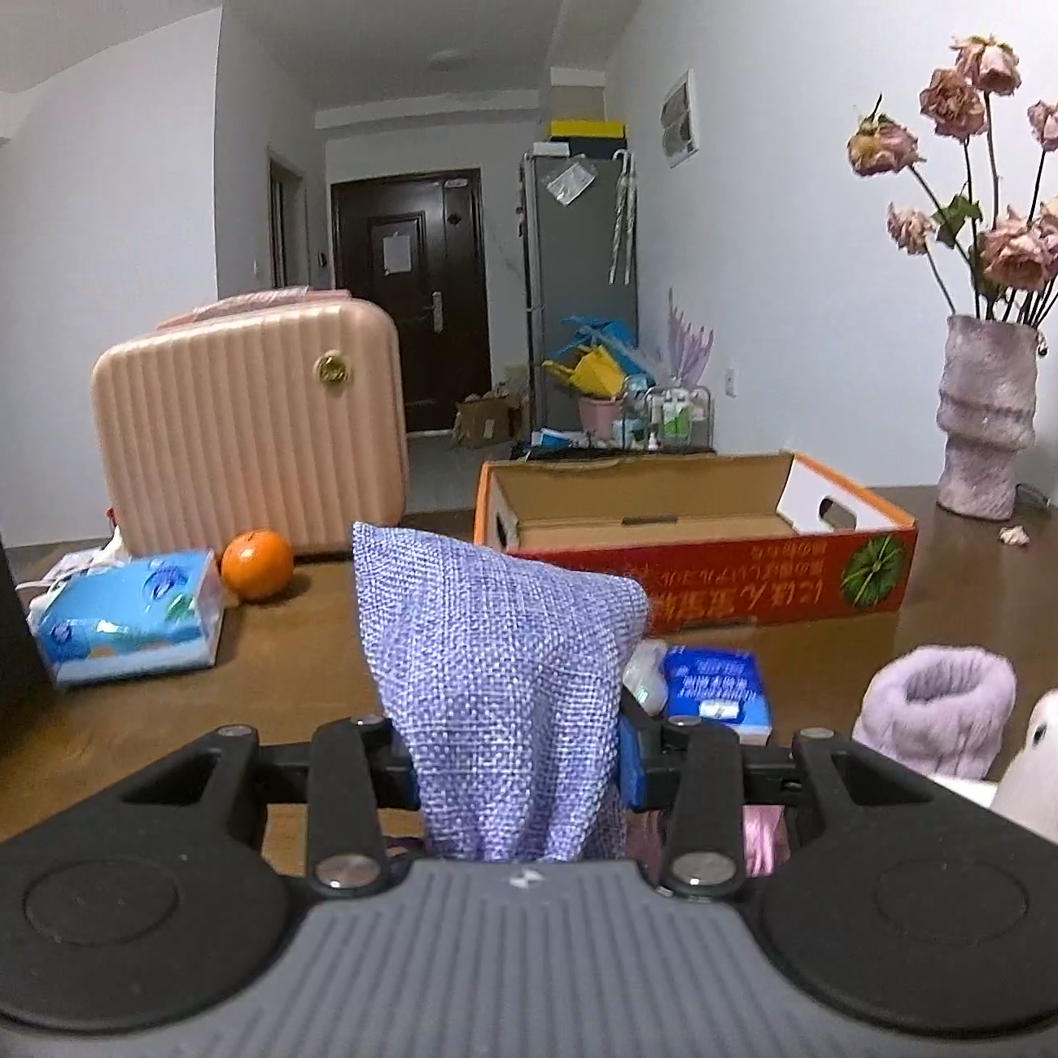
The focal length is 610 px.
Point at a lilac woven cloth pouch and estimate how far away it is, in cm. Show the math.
Pixel: (497, 659)
Edge pixels: (378, 687), (617, 712)
Size in pixels = sqrt((617 - 378)^2 + (712 - 687)^2) = 240 px
Physical size: about 4.9 cm
Depth = focal length * physical size / size in pixels = 610 * 4.9 / 240 = 12.5 cm
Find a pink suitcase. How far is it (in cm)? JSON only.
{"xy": [262, 409], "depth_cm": 49.4}
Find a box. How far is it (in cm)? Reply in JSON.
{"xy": [145, 615], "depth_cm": 36.3}
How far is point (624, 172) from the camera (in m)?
2.667
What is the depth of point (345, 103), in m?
3.544
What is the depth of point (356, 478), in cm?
52.8
